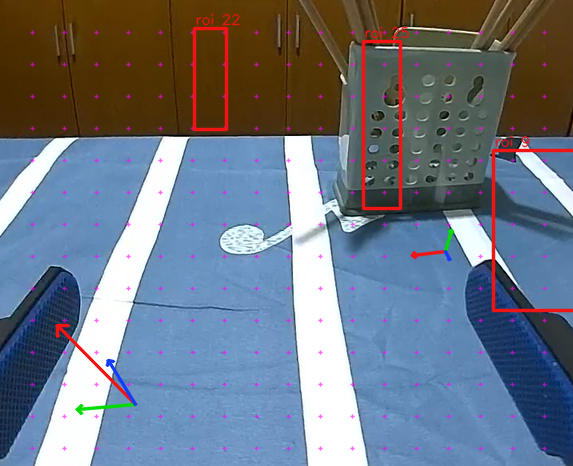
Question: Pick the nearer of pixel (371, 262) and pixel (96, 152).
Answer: Pixel (371, 262).

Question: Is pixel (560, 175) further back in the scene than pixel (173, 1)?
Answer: No.

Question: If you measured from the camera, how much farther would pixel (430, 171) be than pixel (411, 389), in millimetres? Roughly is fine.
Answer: Approximately 127 millimeters.

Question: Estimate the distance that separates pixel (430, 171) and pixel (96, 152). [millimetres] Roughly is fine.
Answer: Approximately 335 millimeters.

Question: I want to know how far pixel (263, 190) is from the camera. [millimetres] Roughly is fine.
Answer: Approximately 418 millimeters.

